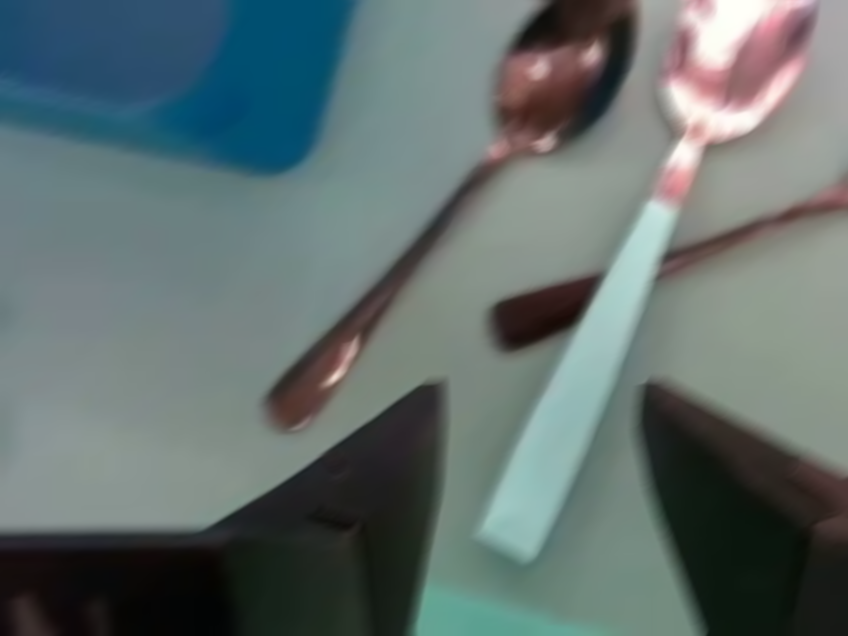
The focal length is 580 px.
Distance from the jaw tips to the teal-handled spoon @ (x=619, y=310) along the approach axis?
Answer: approx. 0.07 metres
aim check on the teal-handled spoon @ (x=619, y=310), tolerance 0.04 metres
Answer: yep
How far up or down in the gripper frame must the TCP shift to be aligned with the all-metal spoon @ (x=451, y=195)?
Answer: up 0.03 metres
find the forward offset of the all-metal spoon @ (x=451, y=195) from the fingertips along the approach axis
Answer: approx. 0.10 metres
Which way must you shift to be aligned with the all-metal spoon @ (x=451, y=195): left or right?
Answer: left
